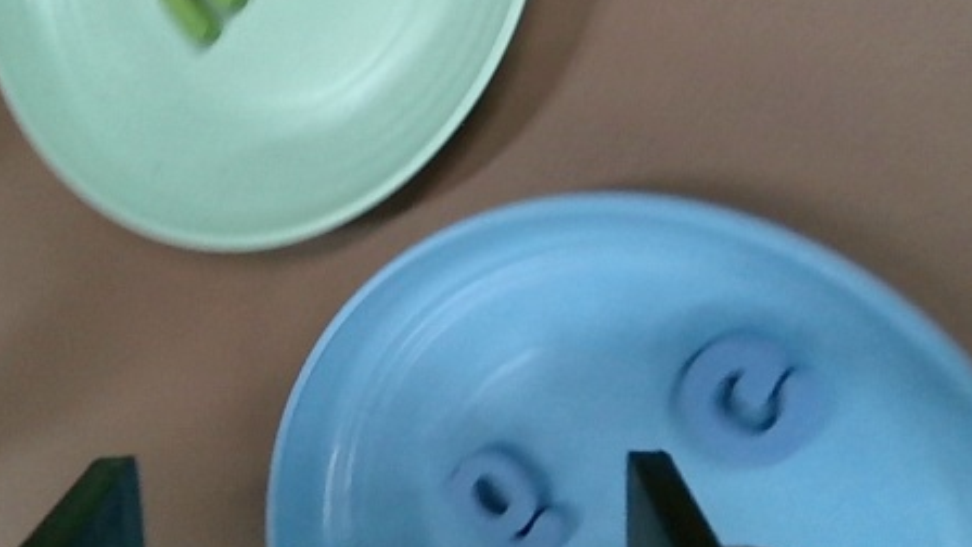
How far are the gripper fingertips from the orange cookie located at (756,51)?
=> Orange cookie not found.
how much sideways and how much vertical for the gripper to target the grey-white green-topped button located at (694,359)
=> Not visible.
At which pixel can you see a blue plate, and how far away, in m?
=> (916,354), 0.192m
